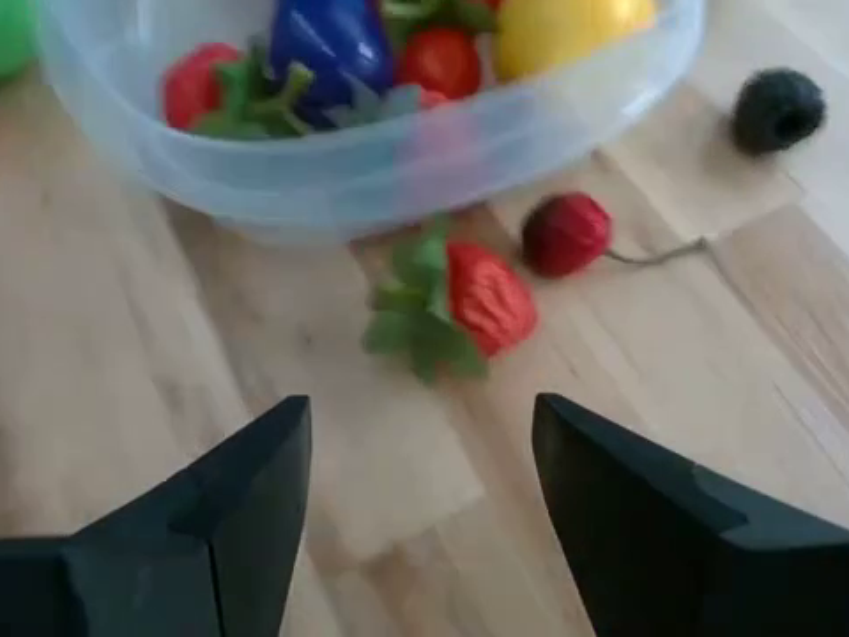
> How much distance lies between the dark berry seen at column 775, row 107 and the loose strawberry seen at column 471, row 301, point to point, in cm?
Around 11.5 cm.
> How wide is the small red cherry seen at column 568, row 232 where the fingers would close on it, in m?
Best guess: 0.024 m.
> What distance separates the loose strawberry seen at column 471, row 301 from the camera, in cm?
That's 13.2 cm.
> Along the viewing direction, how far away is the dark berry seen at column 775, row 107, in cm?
The depth is 16.5 cm.
